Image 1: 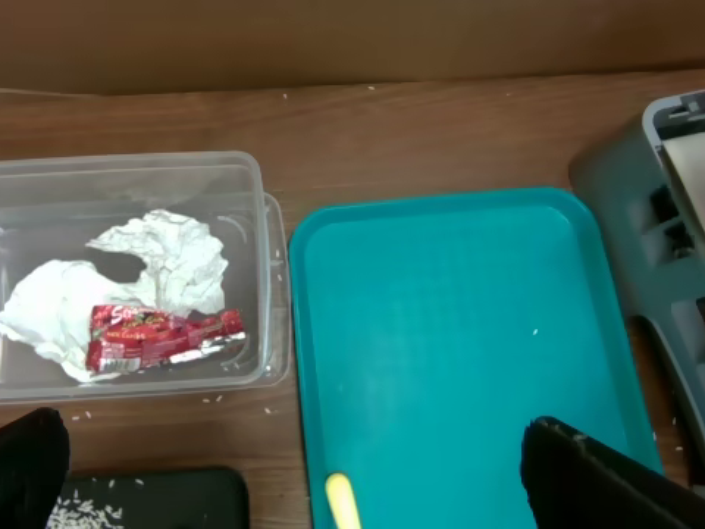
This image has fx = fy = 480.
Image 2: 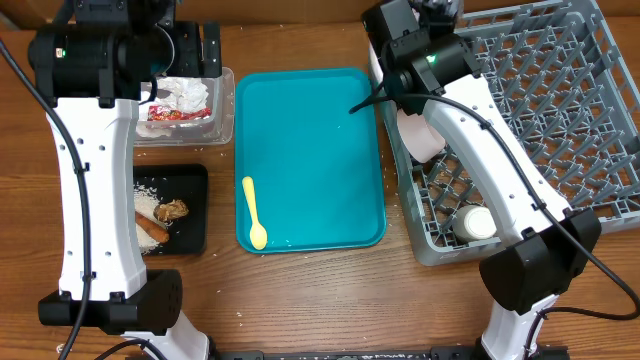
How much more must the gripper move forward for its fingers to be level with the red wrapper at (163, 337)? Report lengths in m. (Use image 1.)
0.273 m
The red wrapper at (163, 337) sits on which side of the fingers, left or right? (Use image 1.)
Left
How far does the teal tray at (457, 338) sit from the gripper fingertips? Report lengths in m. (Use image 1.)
0.388 m
